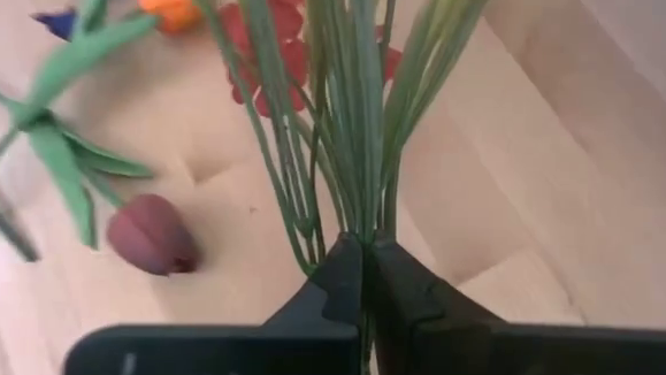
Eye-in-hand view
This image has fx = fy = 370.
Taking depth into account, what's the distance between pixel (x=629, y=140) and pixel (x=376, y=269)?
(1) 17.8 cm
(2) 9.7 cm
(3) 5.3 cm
1
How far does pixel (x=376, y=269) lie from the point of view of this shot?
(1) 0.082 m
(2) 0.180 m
1
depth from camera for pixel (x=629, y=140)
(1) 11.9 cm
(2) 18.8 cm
2
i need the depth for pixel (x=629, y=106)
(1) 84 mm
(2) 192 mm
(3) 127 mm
2
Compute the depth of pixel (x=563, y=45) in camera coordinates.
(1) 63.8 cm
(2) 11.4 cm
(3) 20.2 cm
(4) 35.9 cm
3
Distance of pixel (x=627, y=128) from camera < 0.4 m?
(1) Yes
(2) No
1
